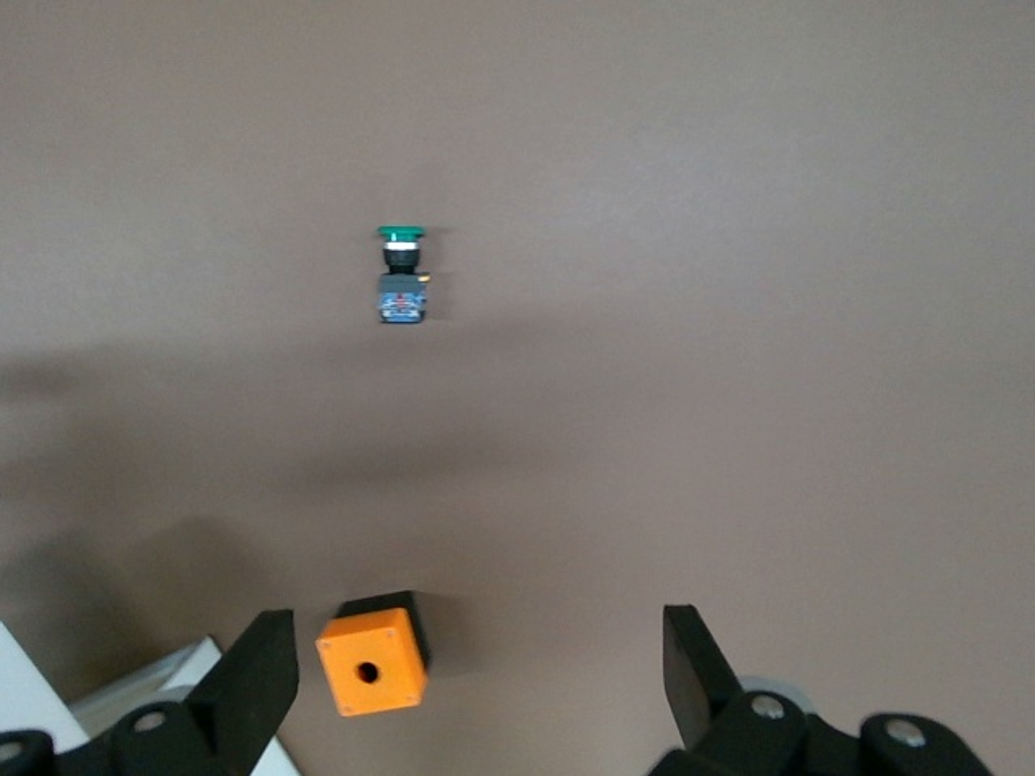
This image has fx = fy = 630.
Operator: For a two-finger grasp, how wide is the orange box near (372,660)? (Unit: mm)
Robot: 85 mm.
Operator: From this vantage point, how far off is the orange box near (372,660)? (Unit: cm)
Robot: 54.0 cm.
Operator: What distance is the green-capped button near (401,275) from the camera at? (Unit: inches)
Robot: 20.0 in.
